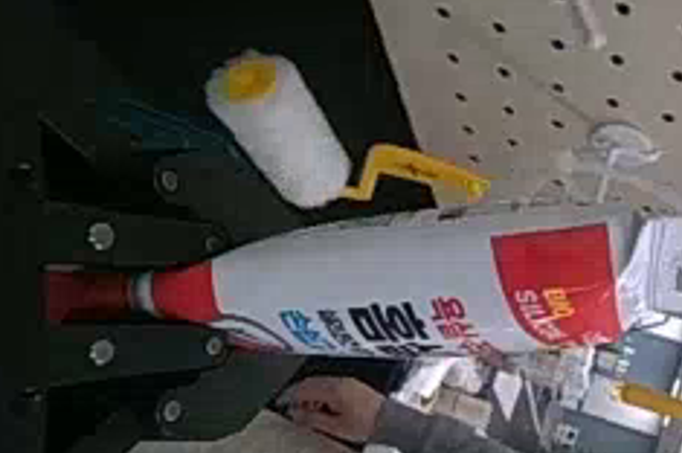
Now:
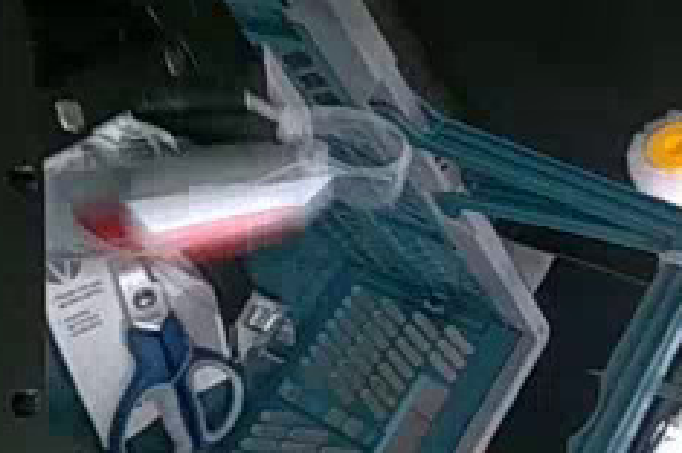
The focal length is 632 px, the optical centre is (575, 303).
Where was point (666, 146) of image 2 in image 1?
[240, 81]
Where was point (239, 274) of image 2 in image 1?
out of view
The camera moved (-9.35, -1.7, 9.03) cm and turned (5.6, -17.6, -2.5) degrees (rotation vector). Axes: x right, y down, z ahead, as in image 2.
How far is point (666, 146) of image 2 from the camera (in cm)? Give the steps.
Same point in image 1: (240, 81)
Lens distortion: small
Without the rotation = (240, 81) rotated by (-5.6, 17.6, 2.5) degrees = (473, 158)
Parallax in x = 473 − 666 = -193 px
Pixels from centre = 473 − 575 = -102 px
Depth = (focal length × move right − pixels from centre × move ahead) / parallax = (632 × (-9.35) − (-102) × 9.03) / (-193) = (-5909.2 − (-921.06)) / (-193) = -4988.14 / (-193) = 25.8 cm
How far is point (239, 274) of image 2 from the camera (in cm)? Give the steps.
Same point in image 1: out of view, so can't triangulate
Depth ≈ 34.0 cm
